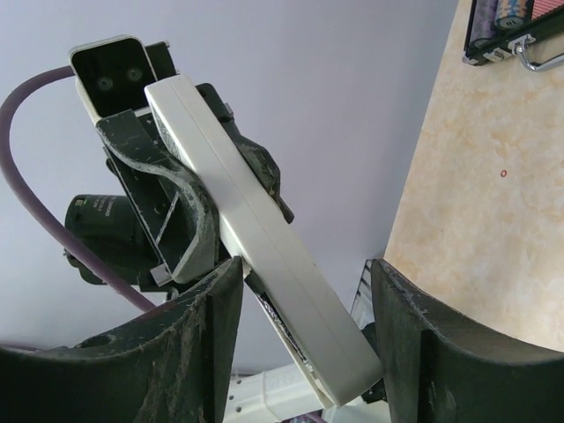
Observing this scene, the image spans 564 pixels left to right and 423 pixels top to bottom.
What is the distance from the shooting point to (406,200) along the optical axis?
68.3 cm

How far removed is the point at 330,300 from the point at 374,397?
38.6cm

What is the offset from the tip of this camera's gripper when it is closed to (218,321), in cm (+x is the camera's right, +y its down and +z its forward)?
(-2.8, 0.9, -3.9)

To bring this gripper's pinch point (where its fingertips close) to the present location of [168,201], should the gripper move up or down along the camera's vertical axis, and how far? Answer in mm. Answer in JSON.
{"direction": "up", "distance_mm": 27}

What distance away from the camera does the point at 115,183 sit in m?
0.659

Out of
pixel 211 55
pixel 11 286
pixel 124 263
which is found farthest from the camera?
pixel 11 286

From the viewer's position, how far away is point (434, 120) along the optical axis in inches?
24.95

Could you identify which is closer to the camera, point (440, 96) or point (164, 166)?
point (164, 166)

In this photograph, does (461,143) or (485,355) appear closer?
(485,355)

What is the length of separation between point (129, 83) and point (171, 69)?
2.8 cm

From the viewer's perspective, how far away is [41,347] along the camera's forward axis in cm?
71.3

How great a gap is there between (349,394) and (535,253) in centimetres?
39.0

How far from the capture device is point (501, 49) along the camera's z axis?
1.523 feet

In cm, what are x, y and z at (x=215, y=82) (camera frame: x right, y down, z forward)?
(-10.8, -21.3, 64.3)

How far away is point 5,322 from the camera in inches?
27.20

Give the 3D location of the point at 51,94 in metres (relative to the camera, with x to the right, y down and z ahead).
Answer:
(-0.347, -0.177, 0.607)

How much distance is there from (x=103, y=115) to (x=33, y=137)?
464mm

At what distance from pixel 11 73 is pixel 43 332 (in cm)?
43.2

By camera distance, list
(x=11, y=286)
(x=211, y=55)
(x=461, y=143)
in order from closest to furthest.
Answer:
(x=461, y=143) < (x=211, y=55) < (x=11, y=286)

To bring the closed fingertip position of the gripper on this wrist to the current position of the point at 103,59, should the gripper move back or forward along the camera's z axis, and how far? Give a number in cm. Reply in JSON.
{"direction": "forward", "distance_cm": 8.6}

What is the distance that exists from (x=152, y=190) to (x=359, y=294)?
656 millimetres

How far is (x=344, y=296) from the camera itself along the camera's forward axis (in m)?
0.802

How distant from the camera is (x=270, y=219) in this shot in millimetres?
138

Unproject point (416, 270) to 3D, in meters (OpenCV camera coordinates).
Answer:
(0.224, 0.099, 0.614)

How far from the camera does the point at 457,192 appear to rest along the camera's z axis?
0.546m

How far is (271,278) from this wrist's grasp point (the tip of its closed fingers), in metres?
0.024

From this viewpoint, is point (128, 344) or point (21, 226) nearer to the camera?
point (128, 344)
